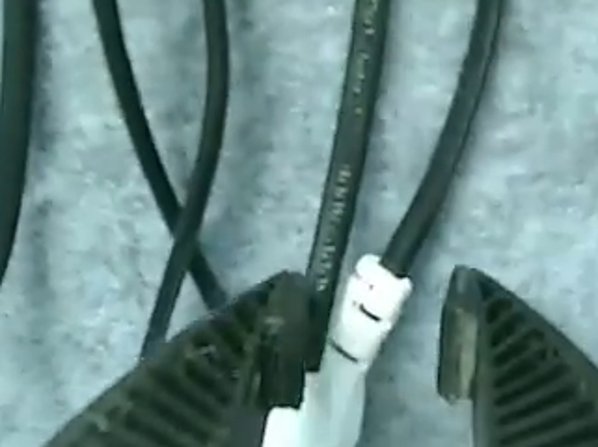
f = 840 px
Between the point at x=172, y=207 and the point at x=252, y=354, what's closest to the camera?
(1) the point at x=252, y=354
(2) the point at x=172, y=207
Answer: (1) the point at x=252, y=354
